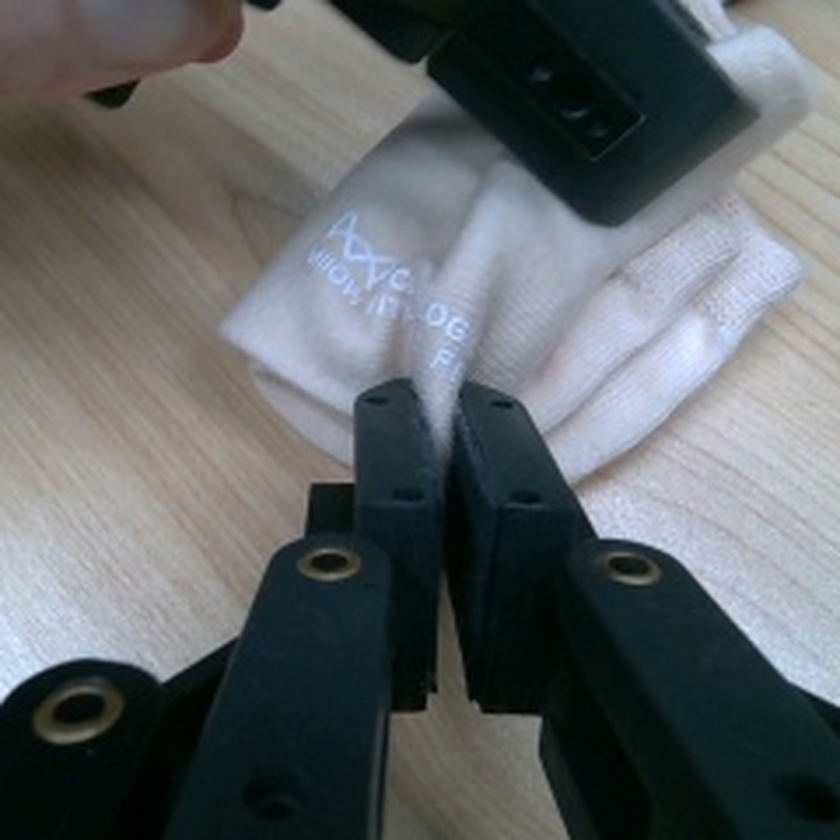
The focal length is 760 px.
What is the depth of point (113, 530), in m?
0.111
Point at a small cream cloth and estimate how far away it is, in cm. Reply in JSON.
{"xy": [446, 281], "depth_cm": 9.3}
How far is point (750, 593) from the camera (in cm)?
10.6
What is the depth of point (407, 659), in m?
0.075
